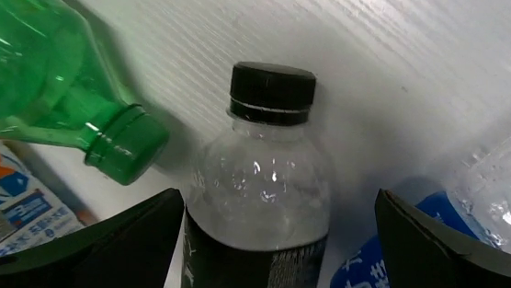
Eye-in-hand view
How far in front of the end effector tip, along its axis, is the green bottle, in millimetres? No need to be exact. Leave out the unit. 20
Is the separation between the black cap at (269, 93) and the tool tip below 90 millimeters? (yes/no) yes
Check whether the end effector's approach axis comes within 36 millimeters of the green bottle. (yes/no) no
